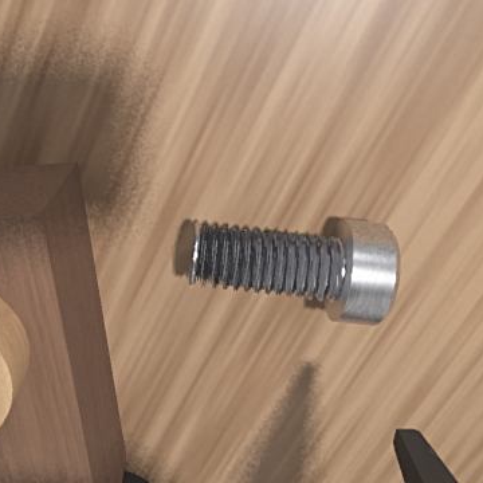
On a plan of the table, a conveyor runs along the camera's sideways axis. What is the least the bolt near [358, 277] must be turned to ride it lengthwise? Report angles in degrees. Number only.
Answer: 8
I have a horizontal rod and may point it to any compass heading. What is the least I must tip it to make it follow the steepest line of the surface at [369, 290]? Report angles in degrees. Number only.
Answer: 6
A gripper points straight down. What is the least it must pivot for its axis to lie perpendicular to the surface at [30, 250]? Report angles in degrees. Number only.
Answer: 0
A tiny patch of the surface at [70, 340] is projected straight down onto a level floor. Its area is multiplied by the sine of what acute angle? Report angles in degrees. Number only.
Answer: 2
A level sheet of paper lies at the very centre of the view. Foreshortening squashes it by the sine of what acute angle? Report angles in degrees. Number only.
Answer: 67
